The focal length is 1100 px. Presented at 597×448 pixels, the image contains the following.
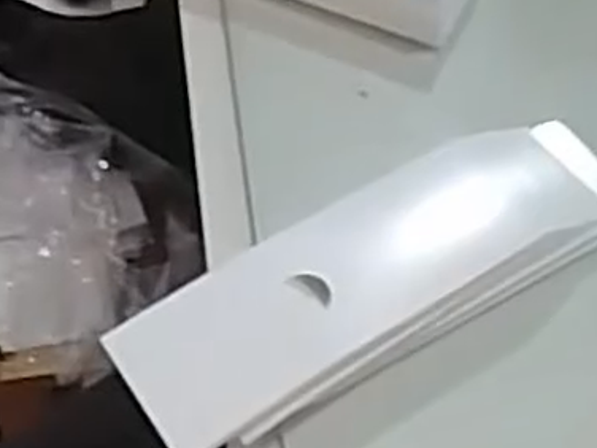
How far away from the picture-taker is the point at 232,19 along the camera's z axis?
49.0cm

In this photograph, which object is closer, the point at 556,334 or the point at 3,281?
the point at 556,334

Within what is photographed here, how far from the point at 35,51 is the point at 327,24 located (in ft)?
0.876

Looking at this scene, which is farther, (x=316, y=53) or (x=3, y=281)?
(x=3, y=281)

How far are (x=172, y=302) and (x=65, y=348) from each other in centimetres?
32.9

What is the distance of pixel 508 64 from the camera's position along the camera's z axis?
0.457 meters

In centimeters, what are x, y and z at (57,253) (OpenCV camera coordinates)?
(-14.5, 1.8, 67.7)

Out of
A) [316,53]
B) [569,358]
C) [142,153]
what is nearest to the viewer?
[569,358]

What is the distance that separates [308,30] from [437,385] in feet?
0.596

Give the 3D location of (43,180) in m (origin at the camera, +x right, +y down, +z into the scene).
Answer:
(-0.155, -0.027, 0.679)

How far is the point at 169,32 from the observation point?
26.63 inches

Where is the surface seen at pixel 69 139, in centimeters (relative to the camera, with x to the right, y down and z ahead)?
(-13.7, -5.1, 66.8)

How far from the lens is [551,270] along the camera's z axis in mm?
392

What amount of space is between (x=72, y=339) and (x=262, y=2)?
0.902 feet

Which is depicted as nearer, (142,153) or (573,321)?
(573,321)

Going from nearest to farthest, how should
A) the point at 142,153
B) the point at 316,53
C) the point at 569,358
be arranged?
the point at 569,358 < the point at 316,53 < the point at 142,153

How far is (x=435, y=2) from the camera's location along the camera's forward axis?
447 mm

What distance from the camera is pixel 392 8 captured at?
0.458 meters

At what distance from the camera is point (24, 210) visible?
67.5 centimetres

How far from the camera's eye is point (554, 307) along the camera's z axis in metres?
0.388

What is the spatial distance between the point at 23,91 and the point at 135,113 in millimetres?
69

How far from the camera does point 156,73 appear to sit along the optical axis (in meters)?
0.650

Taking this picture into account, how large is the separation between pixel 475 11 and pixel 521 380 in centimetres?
17.8
